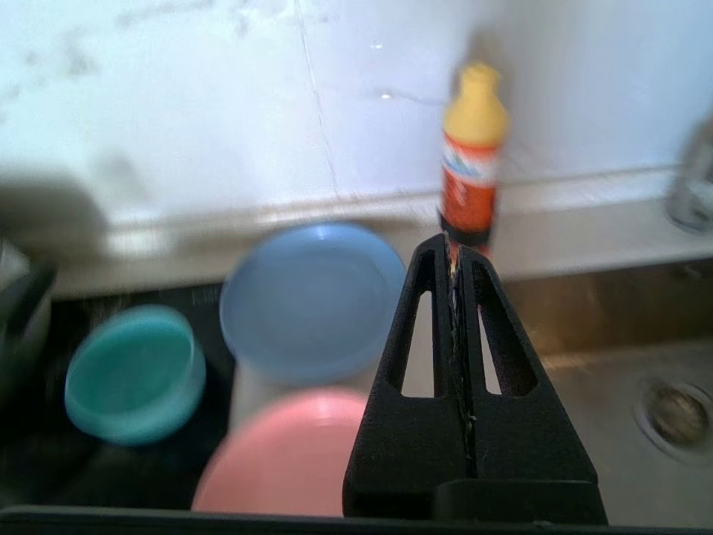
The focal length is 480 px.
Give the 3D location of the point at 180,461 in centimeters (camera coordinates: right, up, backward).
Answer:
(-15.9, -17.7, -45.6)

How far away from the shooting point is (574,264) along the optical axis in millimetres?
536

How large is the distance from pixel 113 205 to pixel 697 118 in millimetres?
639

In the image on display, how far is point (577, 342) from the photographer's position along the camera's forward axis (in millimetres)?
647

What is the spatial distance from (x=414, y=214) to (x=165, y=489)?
1.241 feet

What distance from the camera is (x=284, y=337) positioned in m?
0.521

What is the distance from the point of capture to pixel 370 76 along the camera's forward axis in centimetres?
44.6

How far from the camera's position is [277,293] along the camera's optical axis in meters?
0.559

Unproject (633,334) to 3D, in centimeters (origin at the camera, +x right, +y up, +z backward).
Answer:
(38.6, -9.3, -63.9)

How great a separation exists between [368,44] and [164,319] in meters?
0.315

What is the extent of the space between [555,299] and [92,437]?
519mm

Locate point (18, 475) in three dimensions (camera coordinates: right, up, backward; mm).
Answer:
(-311, -192, -473)

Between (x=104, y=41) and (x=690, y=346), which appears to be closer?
(x=104, y=41)

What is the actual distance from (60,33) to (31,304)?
21.7 centimetres

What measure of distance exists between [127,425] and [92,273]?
25.3 cm

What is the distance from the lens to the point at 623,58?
43.8cm

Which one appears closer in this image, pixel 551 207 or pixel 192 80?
pixel 192 80

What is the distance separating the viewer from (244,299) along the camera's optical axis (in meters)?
0.546

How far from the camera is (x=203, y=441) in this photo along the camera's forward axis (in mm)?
465

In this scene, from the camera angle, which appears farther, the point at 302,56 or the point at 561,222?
the point at 561,222

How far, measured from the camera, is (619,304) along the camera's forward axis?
586mm
